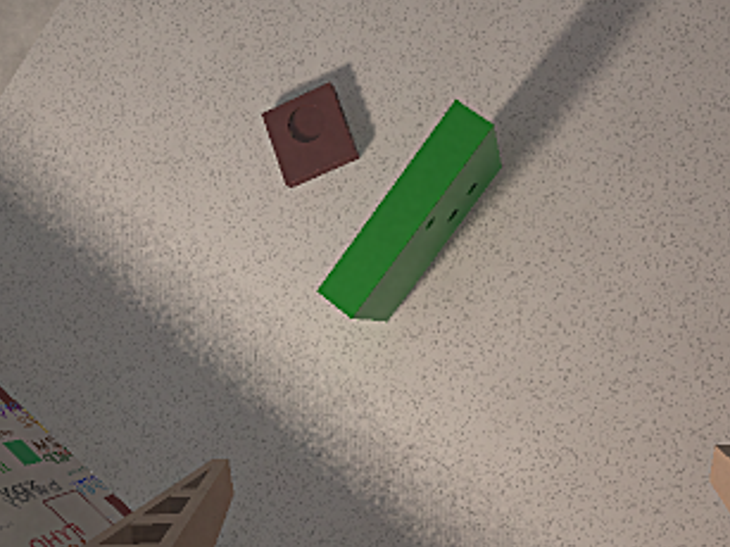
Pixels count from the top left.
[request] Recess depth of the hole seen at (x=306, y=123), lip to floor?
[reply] 0.004 meters
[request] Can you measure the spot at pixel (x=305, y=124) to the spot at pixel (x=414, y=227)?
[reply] 0.203 meters
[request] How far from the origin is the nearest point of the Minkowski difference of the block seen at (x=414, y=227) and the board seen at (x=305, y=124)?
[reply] 0.081 meters
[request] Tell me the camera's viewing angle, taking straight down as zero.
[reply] 18°
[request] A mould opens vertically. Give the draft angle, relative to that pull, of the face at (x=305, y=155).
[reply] 89°
